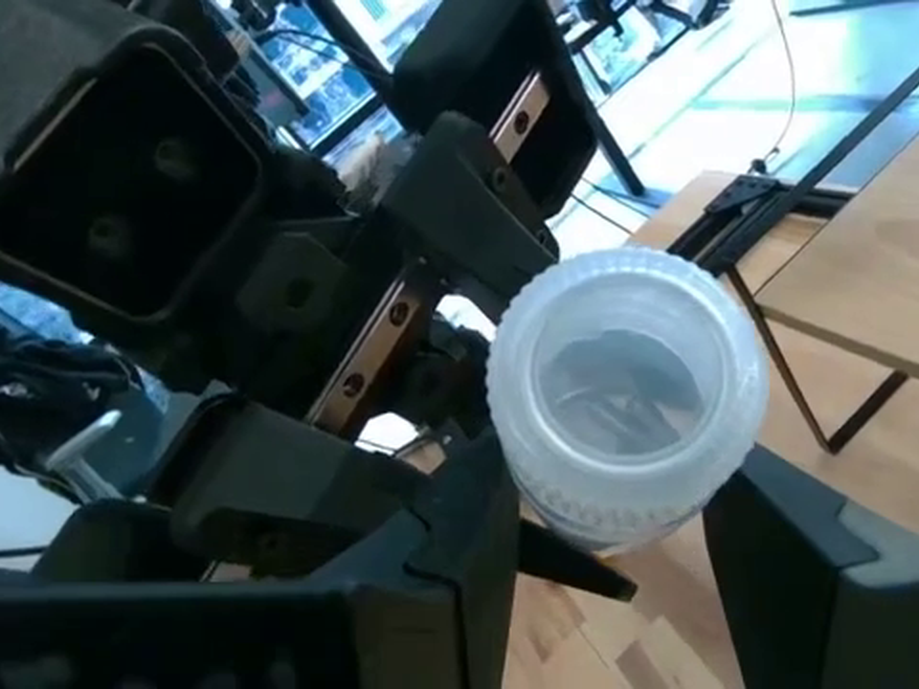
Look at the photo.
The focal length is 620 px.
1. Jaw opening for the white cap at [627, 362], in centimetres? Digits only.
3.3
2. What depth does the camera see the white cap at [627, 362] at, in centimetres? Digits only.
7.8
